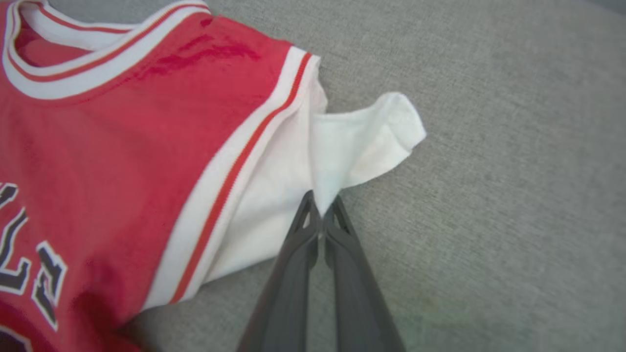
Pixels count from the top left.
Give me the range from the camera to pixel (436, 209). I need it in cm. Round it. Tell me briefly.
=> Approximately 11 cm.
Along the viewing direction, how far away is pixel (54, 333) (cm)? Round it. Tell me briefly.
=> Roughly 9 cm from the viewpoint.
Distance between pixel (569, 34) and pixel (112, 284) please
I need it in cm. Round it. Tell me briefly.
=> About 26 cm, straight-line.
